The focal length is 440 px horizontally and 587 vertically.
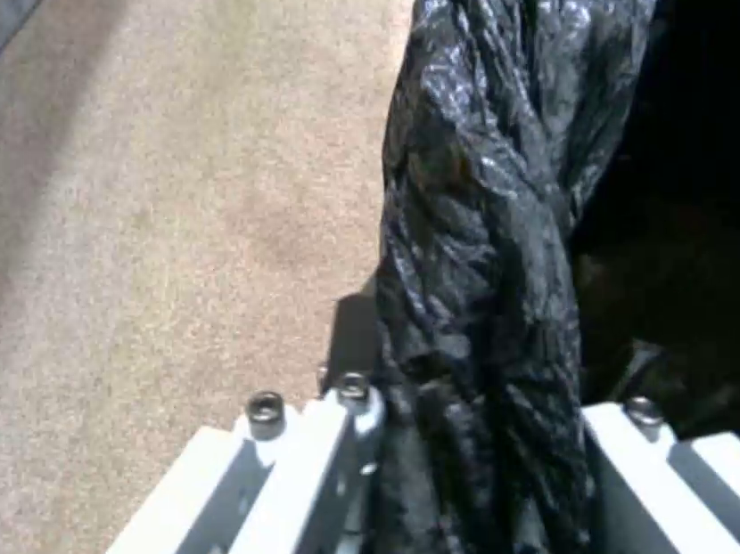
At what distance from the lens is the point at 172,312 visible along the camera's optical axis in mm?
375

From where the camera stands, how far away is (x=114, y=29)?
50.8 cm

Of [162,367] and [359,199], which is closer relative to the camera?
[162,367]

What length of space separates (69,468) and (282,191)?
239 millimetres

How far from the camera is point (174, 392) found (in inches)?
13.72

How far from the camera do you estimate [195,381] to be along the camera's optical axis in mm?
351

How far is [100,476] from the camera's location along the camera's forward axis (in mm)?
324

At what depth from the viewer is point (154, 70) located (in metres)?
0.48

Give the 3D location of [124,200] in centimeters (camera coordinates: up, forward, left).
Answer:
(5.3, 41.9, 23.0)

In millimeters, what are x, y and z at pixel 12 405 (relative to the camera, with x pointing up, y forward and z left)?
(-75, 345, 277)

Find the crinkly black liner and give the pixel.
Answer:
[481, 329]

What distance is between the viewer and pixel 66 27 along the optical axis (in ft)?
1.67

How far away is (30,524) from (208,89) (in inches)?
13.03

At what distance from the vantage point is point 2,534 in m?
0.31

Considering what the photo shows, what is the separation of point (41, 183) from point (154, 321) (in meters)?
0.17

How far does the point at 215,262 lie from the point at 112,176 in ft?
0.43

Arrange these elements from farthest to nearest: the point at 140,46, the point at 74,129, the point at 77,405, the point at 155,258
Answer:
the point at 140,46, the point at 74,129, the point at 155,258, the point at 77,405

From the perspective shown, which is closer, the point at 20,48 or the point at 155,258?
the point at 155,258
